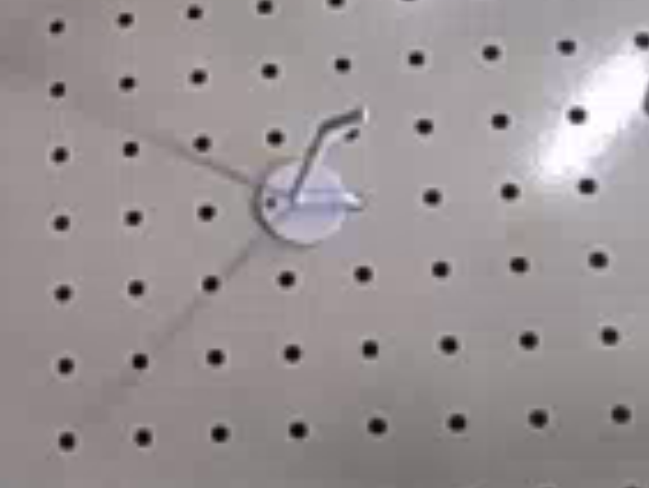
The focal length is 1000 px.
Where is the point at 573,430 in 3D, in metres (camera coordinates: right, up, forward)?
(0.086, -0.068, 0.384)

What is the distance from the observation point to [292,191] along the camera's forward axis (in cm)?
37.6

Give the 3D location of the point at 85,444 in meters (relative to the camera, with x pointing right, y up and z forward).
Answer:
(-0.089, -0.076, 0.363)

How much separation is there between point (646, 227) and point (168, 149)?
18.2cm

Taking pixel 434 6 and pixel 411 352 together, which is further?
pixel 434 6

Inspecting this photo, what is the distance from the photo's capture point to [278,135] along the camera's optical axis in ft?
1.328

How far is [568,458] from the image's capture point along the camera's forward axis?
0.382 m

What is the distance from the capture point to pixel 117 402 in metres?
0.369

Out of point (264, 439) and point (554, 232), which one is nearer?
point (264, 439)

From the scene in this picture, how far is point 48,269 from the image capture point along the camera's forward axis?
1.249 feet

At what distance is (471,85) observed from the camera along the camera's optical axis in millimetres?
418

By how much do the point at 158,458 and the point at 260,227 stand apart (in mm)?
97

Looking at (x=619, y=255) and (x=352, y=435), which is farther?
(x=619, y=255)

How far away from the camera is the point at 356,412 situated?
14.87 inches

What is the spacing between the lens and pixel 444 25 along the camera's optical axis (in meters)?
0.424

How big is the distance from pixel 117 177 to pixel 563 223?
0.559ft

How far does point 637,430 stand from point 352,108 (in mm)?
158

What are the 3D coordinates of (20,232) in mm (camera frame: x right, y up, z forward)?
(-120, 5, 383)

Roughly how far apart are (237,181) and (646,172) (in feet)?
0.501

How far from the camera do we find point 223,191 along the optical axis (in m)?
0.396

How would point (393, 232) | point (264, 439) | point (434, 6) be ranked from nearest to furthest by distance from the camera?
point (264, 439) < point (393, 232) < point (434, 6)

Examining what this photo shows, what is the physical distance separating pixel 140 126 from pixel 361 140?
8.7 cm

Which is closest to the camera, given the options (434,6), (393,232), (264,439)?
(264,439)
